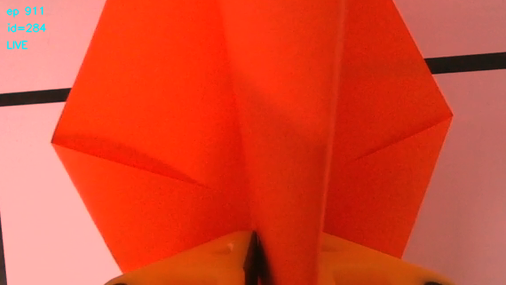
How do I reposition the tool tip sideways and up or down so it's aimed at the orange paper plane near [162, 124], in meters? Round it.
0.03 m to the left, 0.03 m up
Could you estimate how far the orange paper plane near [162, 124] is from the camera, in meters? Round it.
0.09 m
